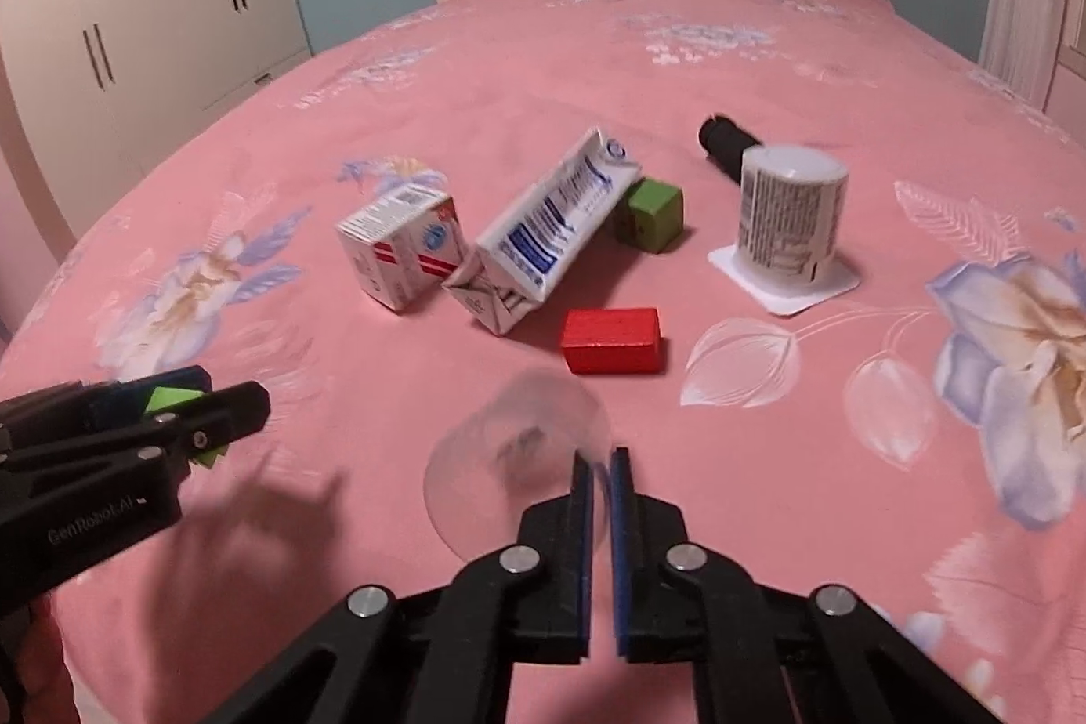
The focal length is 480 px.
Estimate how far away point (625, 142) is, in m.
0.35
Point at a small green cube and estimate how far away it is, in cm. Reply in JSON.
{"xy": [649, 215], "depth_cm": 24.4}
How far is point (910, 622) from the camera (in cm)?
11.0
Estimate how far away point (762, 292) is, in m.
0.22
